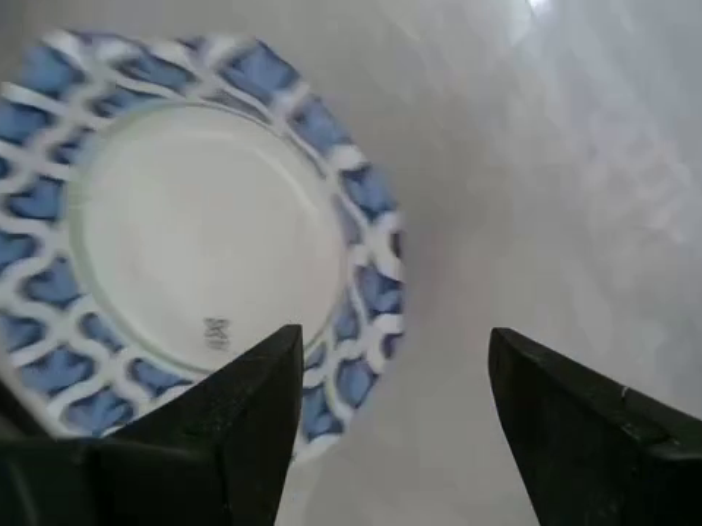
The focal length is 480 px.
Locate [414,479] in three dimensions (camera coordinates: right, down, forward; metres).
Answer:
(0.035, 0.120, 0.260)

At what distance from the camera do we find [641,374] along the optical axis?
21.9 centimetres

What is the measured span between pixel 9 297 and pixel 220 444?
20.4cm

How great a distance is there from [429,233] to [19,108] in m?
0.171

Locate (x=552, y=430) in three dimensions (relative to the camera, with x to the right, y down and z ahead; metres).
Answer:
(0.033, 0.028, 0.078)

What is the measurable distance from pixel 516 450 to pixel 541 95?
0.148 m

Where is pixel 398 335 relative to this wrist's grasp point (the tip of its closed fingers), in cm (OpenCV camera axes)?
(0.8, 0.9, 7.1)

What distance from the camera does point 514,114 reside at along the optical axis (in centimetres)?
19.2

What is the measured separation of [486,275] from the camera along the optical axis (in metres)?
0.216

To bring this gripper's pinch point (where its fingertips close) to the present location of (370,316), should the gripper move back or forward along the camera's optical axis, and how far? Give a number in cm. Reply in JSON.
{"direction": "forward", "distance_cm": 7.6}

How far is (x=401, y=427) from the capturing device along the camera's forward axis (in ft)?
0.820

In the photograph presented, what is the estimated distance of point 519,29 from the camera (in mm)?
182

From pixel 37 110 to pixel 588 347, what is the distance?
25.4 centimetres

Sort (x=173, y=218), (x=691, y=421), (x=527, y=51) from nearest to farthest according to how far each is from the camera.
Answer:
(x=691, y=421) → (x=527, y=51) → (x=173, y=218)

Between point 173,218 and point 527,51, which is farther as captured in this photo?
point 173,218

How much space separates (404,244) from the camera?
0.714 feet

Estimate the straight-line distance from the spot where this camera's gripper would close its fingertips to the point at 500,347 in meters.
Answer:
0.024

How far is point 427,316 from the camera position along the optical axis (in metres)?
0.227

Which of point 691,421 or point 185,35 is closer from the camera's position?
point 691,421

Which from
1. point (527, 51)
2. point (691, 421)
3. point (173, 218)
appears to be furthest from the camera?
point (173, 218)

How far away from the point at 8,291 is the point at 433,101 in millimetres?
205

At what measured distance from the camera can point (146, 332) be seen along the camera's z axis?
0.786ft

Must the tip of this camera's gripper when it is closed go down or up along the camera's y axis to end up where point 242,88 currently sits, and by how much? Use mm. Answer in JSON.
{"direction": "up", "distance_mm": 79}

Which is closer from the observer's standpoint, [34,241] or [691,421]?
[691,421]

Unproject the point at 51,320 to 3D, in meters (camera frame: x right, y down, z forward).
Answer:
(-0.140, 0.027, 0.219)

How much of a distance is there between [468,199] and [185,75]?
0.405ft

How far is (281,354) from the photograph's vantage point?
0.088m
